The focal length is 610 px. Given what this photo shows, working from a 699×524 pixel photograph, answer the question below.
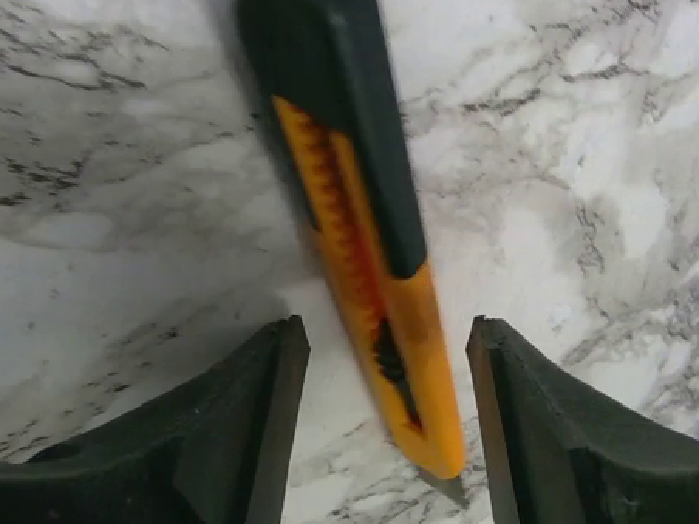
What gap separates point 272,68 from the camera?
0.113 metres

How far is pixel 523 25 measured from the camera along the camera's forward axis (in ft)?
0.528

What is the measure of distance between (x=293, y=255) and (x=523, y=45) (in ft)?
0.284

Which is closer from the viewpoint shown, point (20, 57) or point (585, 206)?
point (20, 57)

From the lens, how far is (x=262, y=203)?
0.456ft

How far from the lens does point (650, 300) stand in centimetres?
27.6

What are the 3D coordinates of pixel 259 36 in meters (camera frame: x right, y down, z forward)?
(-0.016, -0.041, 0.110)

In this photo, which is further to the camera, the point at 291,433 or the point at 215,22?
the point at 291,433

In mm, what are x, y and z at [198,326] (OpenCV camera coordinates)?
(-34, 15, 142)

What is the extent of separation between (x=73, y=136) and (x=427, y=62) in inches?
3.23

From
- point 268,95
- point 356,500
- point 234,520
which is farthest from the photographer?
point 356,500

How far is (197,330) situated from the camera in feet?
0.468

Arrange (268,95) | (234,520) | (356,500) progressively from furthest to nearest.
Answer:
(356,500)
(268,95)
(234,520)

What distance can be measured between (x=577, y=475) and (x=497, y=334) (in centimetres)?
6.6

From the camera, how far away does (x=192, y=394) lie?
0.333 feet

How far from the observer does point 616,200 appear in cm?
22.4

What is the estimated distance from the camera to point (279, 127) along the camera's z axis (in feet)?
0.427

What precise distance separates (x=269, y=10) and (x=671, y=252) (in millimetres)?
237

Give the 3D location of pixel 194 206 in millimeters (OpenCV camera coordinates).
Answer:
(-32, -12, 130)

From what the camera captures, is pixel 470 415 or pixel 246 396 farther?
pixel 470 415

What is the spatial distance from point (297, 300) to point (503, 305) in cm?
8.5

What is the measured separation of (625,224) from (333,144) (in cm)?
16.5

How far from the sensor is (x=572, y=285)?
0.751 feet
